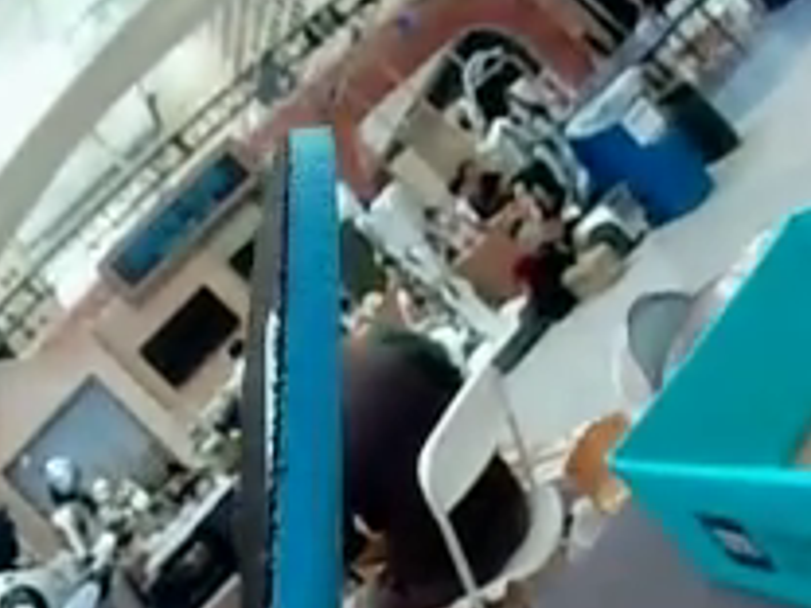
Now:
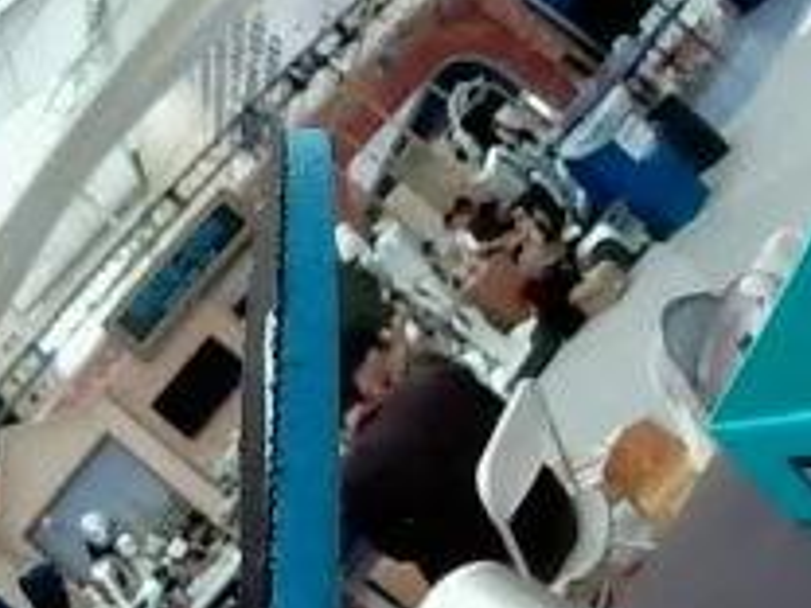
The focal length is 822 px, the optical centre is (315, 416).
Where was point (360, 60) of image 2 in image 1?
[378, 20]
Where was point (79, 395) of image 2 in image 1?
[67, 335]
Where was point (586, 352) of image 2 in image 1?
[568, 338]
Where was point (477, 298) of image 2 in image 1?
[469, 271]
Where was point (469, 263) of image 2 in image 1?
[467, 234]
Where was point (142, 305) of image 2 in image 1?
[137, 250]
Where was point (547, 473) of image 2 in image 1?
[499, 464]
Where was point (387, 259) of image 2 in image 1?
[381, 223]
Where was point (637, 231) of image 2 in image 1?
[637, 217]
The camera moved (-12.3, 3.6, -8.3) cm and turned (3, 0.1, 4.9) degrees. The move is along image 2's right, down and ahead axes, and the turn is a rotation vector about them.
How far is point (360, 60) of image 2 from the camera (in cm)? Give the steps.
Match in image 1: (378, 20)
Lens distortion: too large to triangulate
Estimated depth ≈ 716.6 cm
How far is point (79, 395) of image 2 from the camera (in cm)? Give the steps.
Match in image 1: (67, 335)
Lens distortion: too large to triangulate
Estimated depth ≈ 777.8 cm
